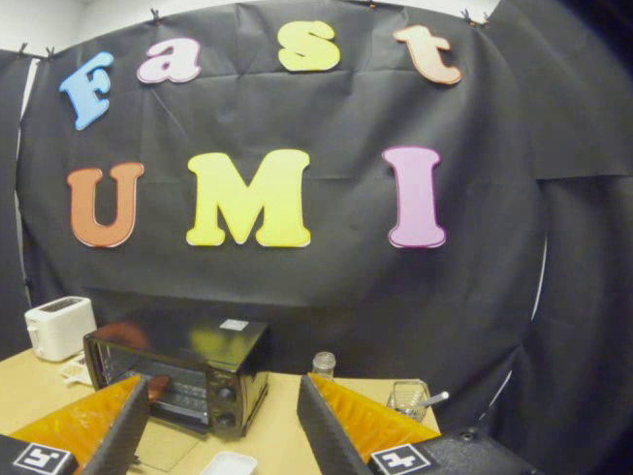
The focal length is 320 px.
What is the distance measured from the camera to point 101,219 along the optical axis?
820 mm

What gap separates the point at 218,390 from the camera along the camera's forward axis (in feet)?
1.414

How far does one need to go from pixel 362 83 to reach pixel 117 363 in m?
1.056

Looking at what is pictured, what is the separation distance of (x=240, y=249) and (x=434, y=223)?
1.762 feet

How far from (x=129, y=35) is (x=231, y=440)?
4.753ft

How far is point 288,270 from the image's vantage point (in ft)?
2.683

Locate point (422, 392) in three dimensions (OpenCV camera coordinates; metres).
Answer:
(0.245, 0.341, 0.545)

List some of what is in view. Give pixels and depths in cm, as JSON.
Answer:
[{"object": "oven", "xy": [189, 361], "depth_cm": 43.8}]

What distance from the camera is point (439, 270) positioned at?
2.669 feet

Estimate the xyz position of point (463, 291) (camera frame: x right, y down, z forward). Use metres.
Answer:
(0.438, 0.157, 0.817)

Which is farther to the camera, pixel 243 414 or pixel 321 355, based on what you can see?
pixel 321 355

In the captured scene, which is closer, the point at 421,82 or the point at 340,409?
the point at 340,409

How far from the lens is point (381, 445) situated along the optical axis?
0.266ft

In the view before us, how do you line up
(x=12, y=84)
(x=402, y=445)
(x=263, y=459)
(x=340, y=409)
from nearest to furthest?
(x=402, y=445), (x=340, y=409), (x=263, y=459), (x=12, y=84)

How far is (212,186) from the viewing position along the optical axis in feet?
2.690

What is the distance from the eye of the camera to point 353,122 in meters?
0.812

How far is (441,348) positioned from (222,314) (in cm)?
66.5

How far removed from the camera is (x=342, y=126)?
81.5 centimetres
